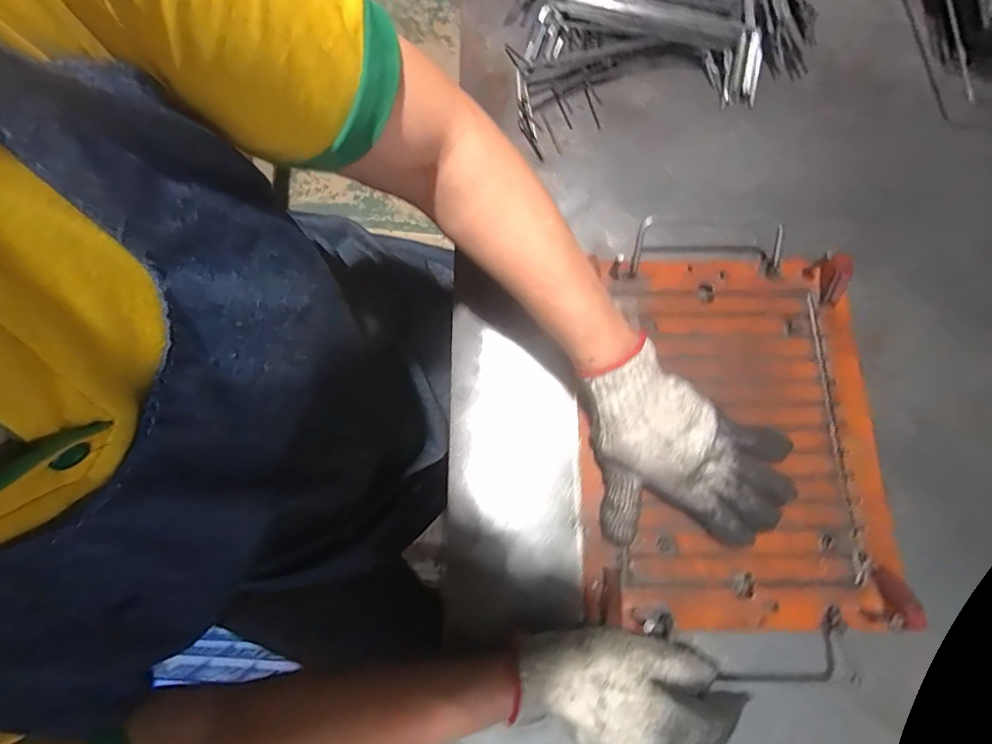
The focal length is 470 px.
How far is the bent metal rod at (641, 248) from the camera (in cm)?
42.1
